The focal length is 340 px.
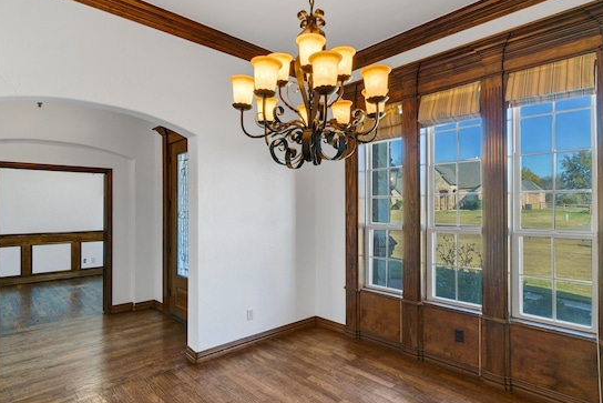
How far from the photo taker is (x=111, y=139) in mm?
5197

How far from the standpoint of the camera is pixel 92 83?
284 centimetres

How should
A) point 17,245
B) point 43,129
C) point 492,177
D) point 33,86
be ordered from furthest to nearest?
1. point 17,245
2. point 43,129
3. point 492,177
4. point 33,86

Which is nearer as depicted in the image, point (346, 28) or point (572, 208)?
point (572, 208)

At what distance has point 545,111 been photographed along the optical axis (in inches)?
115

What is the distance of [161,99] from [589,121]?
3663mm

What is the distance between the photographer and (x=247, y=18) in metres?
3.25

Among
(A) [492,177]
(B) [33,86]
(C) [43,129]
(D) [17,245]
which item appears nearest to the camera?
(B) [33,86]

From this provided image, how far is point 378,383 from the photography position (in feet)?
10.1

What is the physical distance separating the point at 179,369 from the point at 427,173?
10.6 ft

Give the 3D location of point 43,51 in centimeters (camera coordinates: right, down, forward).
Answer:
(-200, -116, 263)

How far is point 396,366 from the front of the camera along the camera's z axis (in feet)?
11.2

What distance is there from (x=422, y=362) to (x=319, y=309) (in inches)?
59.6

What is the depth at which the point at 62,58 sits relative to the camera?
270 centimetres

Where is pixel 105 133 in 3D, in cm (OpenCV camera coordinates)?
(-297, -102, 514)

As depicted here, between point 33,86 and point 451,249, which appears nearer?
point 33,86

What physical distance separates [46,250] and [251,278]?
21.8ft

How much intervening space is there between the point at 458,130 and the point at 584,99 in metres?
0.99

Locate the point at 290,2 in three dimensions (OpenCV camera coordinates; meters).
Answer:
(-0.09, -1.72, 2.97)

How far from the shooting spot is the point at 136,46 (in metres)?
3.11

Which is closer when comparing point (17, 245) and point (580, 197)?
point (580, 197)

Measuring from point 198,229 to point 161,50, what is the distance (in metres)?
1.77

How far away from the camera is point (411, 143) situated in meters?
3.67
